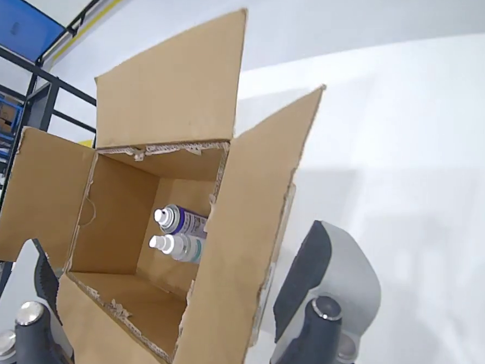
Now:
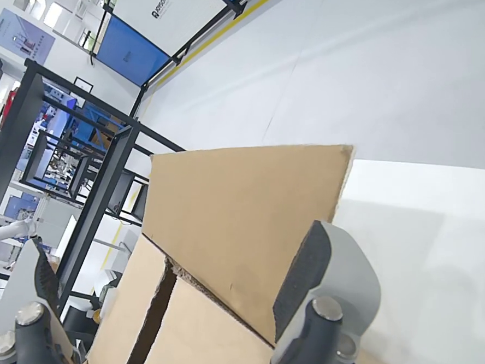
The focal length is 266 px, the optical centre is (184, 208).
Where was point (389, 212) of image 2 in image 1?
[272, 94]
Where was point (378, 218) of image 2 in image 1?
[266, 99]
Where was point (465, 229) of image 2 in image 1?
[312, 88]
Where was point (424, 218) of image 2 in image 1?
[291, 90]
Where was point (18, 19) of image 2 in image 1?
out of view
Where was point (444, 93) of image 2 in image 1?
[310, 44]
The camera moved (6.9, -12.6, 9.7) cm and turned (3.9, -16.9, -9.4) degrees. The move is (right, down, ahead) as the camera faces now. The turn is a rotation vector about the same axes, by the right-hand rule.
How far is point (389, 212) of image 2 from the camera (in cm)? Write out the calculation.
Same point in image 1: (272, 94)
Lens distortion: too large to triangulate
Estimated depth ~ 26.6 cm
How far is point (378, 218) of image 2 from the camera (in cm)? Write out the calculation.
Same point in image 1: (266, 99)
Lens distortion: too large to triangulate
Estimated depth ~ 27.3 cm
